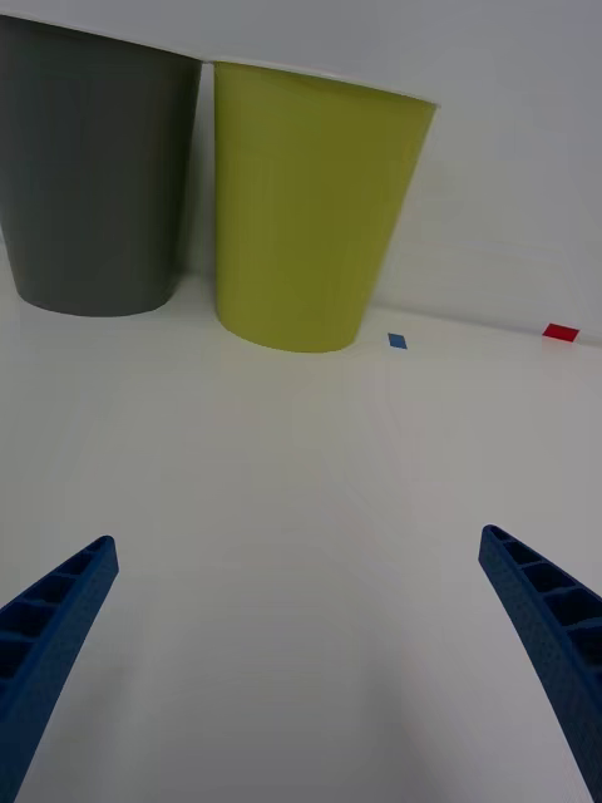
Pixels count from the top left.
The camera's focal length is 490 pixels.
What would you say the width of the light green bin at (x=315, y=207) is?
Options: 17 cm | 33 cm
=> 17 cm
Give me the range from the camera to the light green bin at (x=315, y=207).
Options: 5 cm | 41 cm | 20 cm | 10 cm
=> 41 cm
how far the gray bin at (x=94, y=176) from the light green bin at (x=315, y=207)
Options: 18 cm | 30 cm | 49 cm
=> 18 cm
